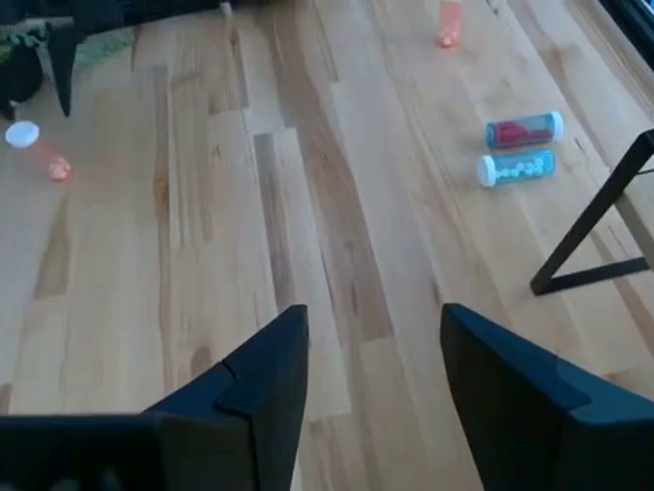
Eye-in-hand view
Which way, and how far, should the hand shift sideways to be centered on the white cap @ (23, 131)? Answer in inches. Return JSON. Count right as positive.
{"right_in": -11.7}
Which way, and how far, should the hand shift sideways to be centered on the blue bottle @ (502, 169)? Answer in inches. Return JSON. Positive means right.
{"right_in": 5.2}
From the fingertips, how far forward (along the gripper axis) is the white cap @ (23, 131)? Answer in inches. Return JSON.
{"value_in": 12.1}
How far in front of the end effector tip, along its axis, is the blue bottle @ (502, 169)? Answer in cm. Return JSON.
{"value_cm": 29.4}
